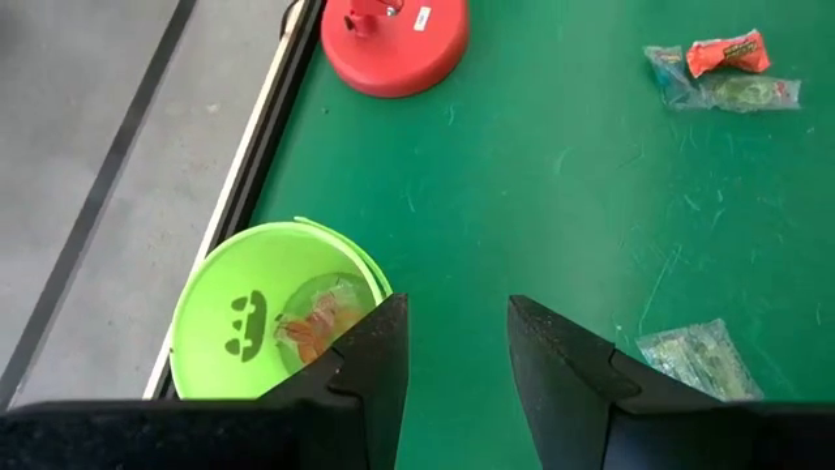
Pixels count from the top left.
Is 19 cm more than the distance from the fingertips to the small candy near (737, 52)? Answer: no
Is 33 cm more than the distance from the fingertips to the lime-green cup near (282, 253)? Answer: yes
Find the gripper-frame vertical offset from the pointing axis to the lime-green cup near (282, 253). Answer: 6.7 cm down
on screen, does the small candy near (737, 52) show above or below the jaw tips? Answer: above
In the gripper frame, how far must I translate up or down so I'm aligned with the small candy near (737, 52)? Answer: 8.3 cm up
